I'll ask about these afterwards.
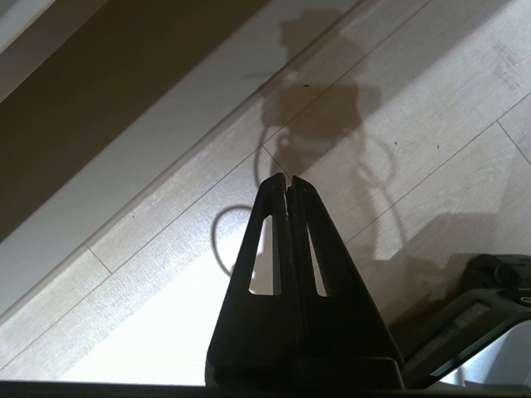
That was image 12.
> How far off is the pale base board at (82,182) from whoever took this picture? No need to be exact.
463 mm
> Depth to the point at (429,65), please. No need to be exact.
528 mm
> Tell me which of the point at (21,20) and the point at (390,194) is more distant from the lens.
the point at (390,194)
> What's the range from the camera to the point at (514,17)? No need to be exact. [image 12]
523 mm
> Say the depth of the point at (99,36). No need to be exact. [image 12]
442 mm
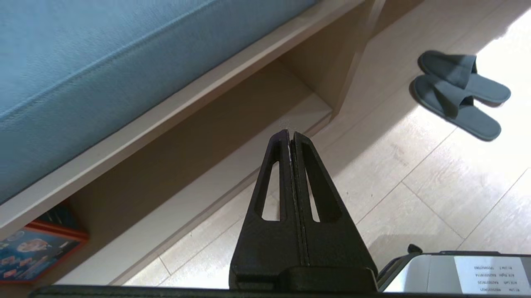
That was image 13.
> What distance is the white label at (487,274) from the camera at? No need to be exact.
397 mm
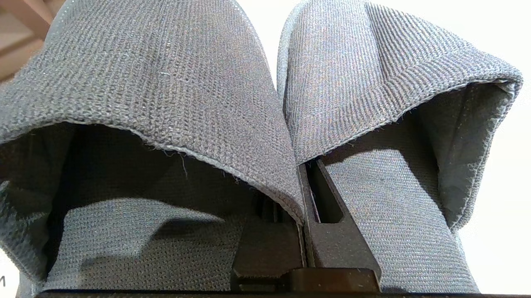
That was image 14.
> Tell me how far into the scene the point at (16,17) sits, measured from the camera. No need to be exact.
533 mm
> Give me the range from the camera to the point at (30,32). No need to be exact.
565 mm
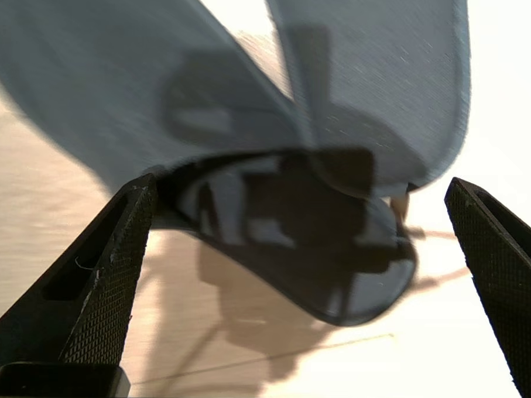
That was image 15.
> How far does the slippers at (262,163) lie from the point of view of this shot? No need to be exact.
202 mm
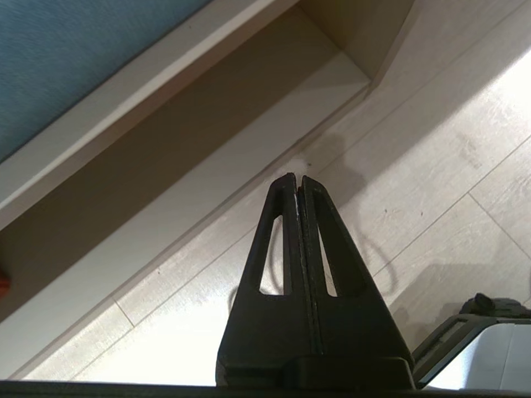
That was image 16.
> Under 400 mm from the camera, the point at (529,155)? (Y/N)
N
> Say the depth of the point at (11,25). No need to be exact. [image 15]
197 mm
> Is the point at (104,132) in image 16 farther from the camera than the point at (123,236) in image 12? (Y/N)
N
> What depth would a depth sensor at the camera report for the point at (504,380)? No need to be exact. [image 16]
351 mm
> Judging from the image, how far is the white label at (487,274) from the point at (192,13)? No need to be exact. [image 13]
531 mm
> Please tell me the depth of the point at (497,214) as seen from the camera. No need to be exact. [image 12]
550 mm
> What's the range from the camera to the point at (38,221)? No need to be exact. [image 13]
468 mm
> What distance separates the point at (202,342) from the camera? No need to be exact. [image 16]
596 mm
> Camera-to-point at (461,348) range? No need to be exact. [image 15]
225 mm
